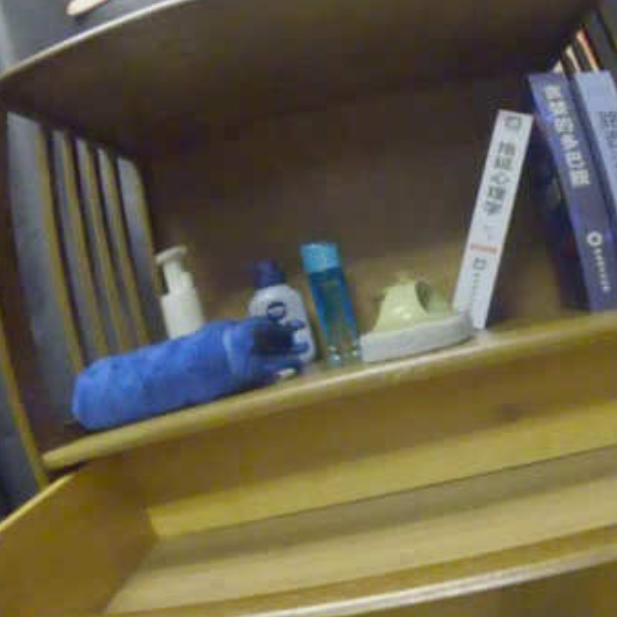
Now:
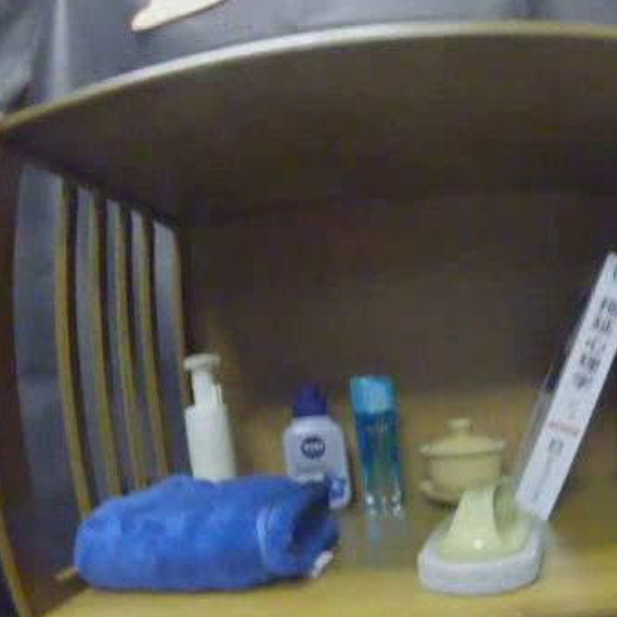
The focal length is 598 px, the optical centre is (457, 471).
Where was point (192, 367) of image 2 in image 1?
[163, 261]
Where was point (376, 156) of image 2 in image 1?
[295, 68]
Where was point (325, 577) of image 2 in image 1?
[289, 380]
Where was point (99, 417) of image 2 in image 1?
[89, 300]
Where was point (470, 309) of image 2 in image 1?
[399, 186]
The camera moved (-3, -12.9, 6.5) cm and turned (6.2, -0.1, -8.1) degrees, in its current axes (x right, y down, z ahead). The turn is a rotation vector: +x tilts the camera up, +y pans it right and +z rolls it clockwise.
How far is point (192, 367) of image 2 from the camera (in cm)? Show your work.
In image 1: (163, 261)
Lens distortion: too large to triangulate
Depth ≈ 51.7 cm
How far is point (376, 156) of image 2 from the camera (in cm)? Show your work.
In image 1: (295, 68)
Lens distortion: too large to triangulate
Depth ≈ 45.2 cm
